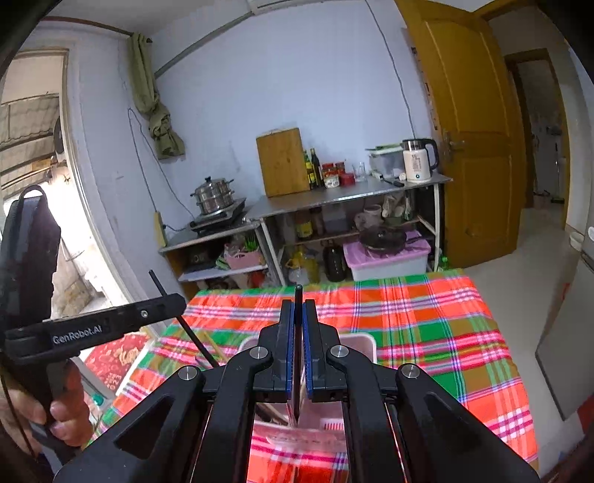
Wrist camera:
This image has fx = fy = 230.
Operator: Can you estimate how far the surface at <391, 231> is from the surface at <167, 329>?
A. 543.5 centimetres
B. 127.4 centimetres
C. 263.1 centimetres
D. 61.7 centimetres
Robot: B
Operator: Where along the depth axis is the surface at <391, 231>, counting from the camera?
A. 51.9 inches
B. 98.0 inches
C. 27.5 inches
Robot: A
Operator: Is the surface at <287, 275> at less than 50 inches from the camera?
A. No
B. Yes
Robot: A
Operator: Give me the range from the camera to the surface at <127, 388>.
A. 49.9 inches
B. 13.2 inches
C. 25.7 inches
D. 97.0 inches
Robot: B
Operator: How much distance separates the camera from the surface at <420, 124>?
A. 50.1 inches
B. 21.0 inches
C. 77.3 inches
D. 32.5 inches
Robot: A
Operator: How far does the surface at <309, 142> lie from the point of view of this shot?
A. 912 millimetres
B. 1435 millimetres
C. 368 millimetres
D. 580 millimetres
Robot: B
